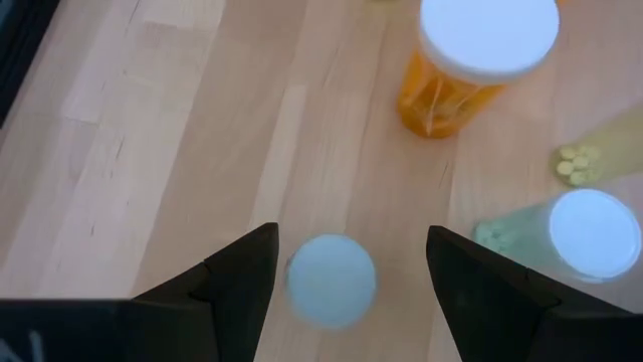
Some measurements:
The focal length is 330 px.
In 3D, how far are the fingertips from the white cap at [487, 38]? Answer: ~0.079 m.
